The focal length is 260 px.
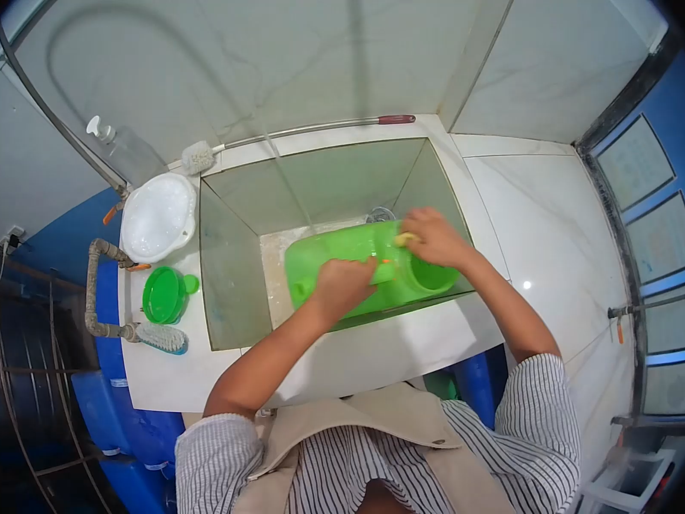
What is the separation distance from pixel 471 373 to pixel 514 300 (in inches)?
21.58

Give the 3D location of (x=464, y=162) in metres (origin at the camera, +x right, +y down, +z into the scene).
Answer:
(0.313, -0.241, 0.593)

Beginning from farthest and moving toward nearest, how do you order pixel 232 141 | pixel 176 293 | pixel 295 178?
pixel 295 178, pixel 232 141, pixel 176 293

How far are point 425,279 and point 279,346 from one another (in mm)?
384

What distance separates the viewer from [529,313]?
0.31m

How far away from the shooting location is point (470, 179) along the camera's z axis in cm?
57.6

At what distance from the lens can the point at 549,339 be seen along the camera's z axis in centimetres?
28.6

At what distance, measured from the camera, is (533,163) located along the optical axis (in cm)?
59.7

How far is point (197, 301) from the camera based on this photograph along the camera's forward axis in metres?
0.48

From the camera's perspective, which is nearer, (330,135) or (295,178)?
(330,135)

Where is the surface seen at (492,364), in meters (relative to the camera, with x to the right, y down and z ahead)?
(0.482, 0.343, 0.696)

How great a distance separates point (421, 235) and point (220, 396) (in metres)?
0.38

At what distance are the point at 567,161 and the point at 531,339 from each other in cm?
72.6

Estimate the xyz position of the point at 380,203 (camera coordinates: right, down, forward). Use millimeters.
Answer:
(134, -186, 912)

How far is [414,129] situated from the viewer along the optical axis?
60.1 cm

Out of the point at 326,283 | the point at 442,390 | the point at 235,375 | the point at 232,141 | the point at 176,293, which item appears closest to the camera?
the point at 235,375

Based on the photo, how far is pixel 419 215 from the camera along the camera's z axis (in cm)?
42.5

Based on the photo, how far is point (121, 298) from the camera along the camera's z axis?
462mm

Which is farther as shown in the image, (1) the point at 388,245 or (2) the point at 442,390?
(2) the point at 442,390

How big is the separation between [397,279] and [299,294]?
185 mm

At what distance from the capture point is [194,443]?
0.20 metres

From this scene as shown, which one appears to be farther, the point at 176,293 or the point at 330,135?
the point at 330,135

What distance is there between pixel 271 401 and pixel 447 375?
80.8 cm
